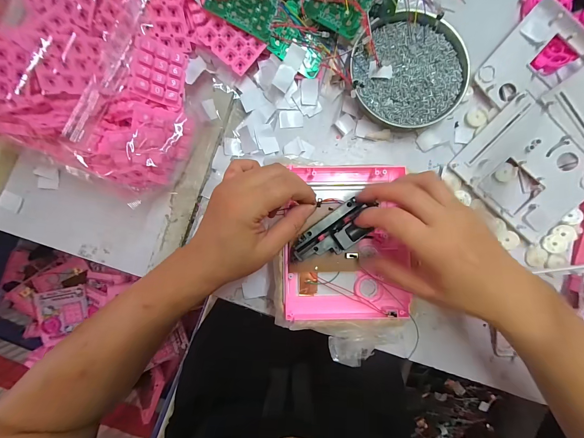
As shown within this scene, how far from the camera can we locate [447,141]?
324 millimetres

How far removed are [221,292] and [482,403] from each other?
0.652m

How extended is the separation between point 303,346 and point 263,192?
0.269 meters

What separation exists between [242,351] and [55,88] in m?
0.424

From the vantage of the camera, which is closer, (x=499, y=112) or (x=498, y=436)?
(x=499, y=112)

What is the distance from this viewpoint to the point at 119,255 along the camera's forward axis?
31.2 centimetres

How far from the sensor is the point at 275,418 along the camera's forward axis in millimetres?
335

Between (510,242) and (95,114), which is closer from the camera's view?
(95,114)

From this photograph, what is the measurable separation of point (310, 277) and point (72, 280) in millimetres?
879

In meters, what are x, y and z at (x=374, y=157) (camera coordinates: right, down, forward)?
(0.101, -0.076, 0.325)

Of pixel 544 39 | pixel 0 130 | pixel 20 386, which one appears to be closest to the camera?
pixel 20 386

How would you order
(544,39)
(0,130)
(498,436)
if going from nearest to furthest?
(0,130) → (544,39) → (498,436)

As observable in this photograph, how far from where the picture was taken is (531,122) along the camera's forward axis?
1.002 ft

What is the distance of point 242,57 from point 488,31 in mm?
310

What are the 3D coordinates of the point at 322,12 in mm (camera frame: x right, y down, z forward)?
(35, -234, 298)

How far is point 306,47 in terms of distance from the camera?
310 mm

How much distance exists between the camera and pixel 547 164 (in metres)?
0.311

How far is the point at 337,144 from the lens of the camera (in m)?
0.325

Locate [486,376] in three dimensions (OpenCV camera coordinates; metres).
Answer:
(0.235, 0.191, 0.318)

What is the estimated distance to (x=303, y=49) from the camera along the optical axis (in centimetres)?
31.0

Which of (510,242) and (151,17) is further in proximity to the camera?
(510,242)

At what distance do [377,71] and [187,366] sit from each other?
49.4cm

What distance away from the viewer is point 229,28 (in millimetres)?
285
